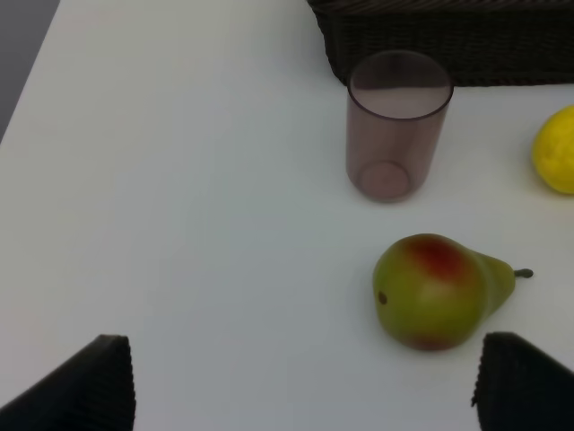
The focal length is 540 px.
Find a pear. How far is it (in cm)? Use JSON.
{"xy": [437, 287], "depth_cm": 27.6}
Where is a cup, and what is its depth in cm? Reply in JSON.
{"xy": [401, 90], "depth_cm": 34.4}
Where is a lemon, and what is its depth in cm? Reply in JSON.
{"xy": [552, 150], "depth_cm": 34.9}
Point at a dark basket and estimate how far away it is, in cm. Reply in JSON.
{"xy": [491, 42], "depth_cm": 38.3}
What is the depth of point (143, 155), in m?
0.400
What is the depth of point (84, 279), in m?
0.346
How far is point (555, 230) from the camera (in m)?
0.357
